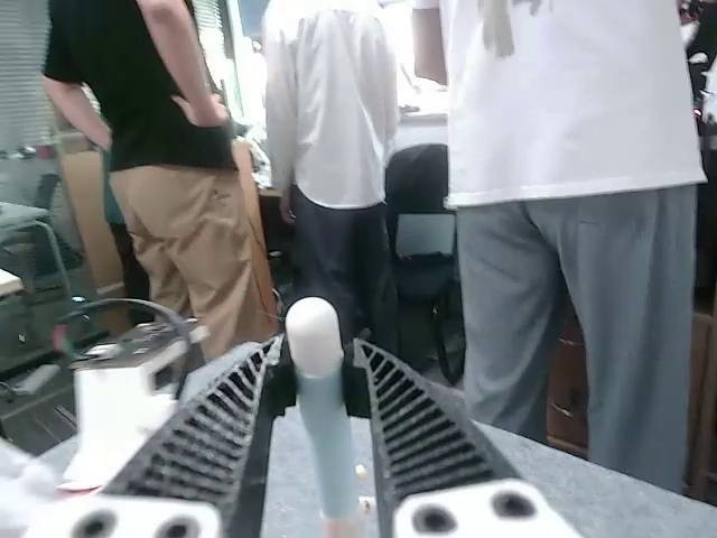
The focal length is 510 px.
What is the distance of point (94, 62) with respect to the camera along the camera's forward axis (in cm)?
102.0

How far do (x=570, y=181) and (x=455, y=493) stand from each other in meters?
0.57

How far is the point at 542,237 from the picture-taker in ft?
2.29

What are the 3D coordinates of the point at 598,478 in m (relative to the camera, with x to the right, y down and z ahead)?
(0.233, 0.204, 0.485)

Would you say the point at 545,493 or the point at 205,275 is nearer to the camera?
the point at 545,493

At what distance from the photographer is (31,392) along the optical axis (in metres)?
1.81

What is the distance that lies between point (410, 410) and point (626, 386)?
663 mm

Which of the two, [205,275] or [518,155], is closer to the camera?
[518,155]

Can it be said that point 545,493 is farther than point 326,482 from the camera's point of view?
Yes

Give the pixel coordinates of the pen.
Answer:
(325, 447)

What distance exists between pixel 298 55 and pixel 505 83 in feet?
1.97

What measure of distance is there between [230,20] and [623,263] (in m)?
3.23

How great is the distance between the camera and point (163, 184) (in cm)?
107.6

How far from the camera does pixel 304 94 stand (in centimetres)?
110.9

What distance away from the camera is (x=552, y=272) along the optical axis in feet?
2.40

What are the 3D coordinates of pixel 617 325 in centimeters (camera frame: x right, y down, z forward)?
(32.9, 7.7, 63.6)

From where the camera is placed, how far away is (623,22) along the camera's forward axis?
522 millimetres

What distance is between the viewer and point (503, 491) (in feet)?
0.25
